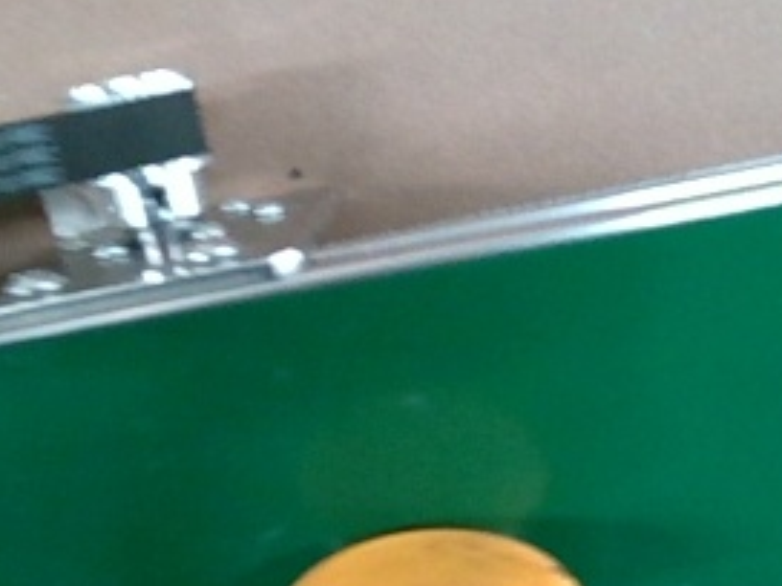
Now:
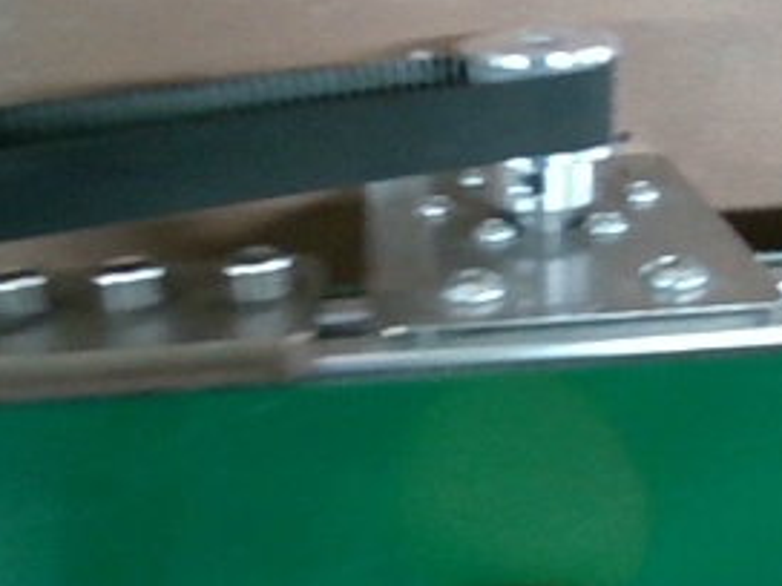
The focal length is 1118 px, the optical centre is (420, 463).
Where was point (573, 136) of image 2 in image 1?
[153, 150]
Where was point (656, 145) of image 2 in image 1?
[330, 181]
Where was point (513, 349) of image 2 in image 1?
[40, 319]
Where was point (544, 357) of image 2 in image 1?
[67, 323]
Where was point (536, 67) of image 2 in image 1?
[112, 99]
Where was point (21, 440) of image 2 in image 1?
out of view
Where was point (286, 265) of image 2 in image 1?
out of view
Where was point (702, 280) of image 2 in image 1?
[239, 249]
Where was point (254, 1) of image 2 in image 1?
out of view
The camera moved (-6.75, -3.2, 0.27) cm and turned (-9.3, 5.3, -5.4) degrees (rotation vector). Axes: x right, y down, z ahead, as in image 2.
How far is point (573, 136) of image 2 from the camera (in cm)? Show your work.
Same point in image 1: (153, 150)
Lens distortion: small
Corrected for the turn = (153, 150) rotated by (9.3, -5.3, 5.4) degrees = (62, -100)
Disparity in x = 62 - 573 = -511 px
Pixels from centre = 62 - 420 = -358 px
Depth = (focal length · move right - pixels from centre · move ahead) / disparity = (1118 · (-6.75) - (-358) · 0.27) / (-511) = (-7546.5 - (-96.66)) / (-511) = -7449.84 / (-511) = 14.6 cm
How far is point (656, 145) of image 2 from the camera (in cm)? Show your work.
Same point in image 1: (330, 181)
Lens distortion: small
Corrected for the turn = (330, 181) rotated by (9.3, -5.3, 5.4) degrees = (254, -39)
Disparity in x = 254 - 656 = -402 px
Pixels from centre = 254 - 420 = -166 px
Depth = (focal length · move right - pixels from centre · move ahead) / disparity = (1118 · (-6.75) - (-166) · 0.27) / (-402) = (-7546.5 - (-44.82)) / (-402) = -7501.68 / (-402) = 18.7 cm
